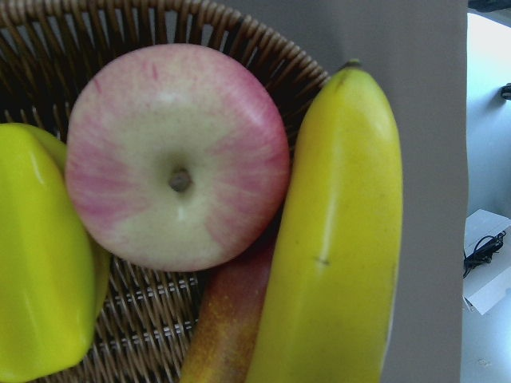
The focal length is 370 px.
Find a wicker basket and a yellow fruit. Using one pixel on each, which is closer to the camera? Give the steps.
Wicker basket: at (56, 41), depth ≈ 14.3 cm
Yellow fruit: at (327, 317), depth ≈ 10.7 cm
Compare the depths: 10.7 < 14.3
Closer to the camera: yellow fruit
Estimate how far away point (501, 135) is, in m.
1.122
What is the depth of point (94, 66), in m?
0.158
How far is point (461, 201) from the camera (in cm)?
22.8
